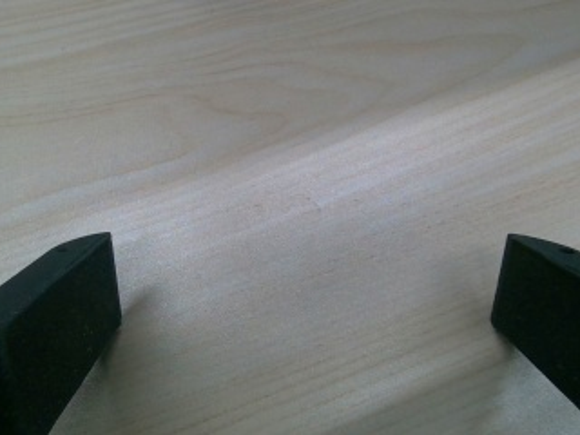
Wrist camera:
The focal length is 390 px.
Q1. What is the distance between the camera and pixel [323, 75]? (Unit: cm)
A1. 14.1 cm.

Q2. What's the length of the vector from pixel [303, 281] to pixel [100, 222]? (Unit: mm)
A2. 59 mm.

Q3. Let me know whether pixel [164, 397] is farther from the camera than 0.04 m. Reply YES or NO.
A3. YES.

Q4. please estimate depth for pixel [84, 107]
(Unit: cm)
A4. 12.8 cm.

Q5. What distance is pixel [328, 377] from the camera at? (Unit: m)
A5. 0.092 m.

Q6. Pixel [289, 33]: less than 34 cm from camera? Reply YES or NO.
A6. YES.

